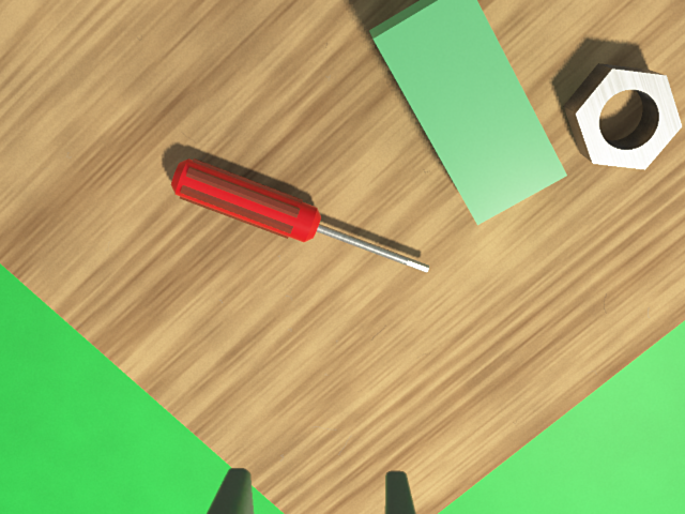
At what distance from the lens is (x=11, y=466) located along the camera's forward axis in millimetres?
424

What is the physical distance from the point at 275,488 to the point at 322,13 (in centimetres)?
22.6

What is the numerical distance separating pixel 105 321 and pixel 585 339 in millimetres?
221

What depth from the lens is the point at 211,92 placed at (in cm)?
36.4

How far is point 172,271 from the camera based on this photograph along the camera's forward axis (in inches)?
15.34

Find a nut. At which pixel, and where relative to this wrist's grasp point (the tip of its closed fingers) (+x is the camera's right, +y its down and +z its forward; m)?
[648, 129], offset (0.131, -0.090, 0.230)

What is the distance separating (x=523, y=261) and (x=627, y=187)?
5.6 cm

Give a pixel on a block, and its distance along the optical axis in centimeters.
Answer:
(469, 103), 32.5 centimeters

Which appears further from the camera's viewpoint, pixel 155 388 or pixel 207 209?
pixel 155 388

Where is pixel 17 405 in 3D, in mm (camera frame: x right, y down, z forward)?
(-152, 70, 413)

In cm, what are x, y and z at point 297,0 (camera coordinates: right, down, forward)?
(-1.8, -10.4, 35.2)

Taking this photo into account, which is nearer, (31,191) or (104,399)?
(31,191)

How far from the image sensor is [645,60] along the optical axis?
0.361 meters

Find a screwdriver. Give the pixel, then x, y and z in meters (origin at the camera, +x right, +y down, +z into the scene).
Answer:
[262,207], at (-0.033, -0.021, 0.363)

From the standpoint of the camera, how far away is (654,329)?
1.313ft

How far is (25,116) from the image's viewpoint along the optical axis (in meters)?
0.367

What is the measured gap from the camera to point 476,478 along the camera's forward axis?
1.395ft

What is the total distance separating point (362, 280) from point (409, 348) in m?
0.041

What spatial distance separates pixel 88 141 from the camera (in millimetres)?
371
